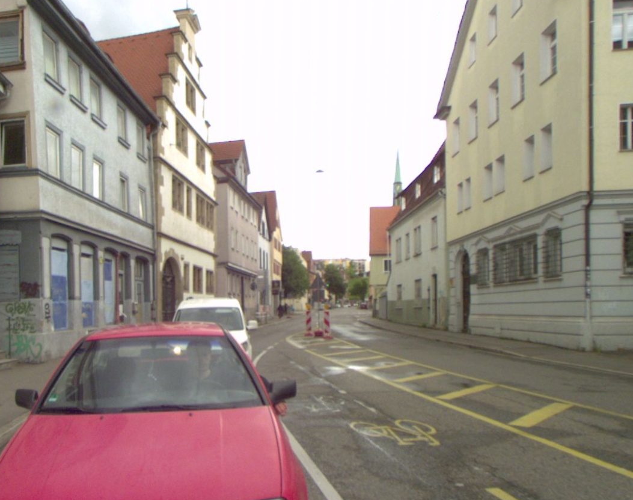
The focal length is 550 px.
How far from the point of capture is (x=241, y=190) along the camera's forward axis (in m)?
41.0

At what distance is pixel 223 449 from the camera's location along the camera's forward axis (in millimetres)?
2868

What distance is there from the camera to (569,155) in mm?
18379

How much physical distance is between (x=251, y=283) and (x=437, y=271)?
19518mm

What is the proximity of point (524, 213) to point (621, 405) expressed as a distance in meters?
12.2

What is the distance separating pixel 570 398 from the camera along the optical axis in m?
10.4

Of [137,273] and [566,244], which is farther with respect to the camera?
[137,273]

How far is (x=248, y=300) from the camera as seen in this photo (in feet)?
146

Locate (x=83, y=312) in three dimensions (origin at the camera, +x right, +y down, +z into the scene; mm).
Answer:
(-7319, 1906, 15859)

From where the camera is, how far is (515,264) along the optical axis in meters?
22.0

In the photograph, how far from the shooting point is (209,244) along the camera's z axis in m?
32.2

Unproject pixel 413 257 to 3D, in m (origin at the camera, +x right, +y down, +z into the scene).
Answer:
(5.60, 0.63, 36.76)

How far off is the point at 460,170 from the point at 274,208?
119ft

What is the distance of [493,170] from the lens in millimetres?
24561

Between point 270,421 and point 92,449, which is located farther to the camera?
point 270,421

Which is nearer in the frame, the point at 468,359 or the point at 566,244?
the point at 468,359

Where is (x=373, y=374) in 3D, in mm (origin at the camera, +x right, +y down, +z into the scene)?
(1152, 2902, 12864)

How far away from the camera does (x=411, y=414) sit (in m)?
8.28

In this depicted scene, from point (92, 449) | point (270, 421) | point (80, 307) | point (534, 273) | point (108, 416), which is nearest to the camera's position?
point (92, 449)

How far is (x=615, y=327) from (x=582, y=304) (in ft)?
3.28

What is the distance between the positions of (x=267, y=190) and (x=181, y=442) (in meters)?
62.0

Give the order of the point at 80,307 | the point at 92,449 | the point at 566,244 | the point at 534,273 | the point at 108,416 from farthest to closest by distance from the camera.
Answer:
the point at 534,273 > the point at 566,244 > the point at 80,307 > the point at 108,416 > the point at 92,449

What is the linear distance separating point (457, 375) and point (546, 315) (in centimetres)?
786
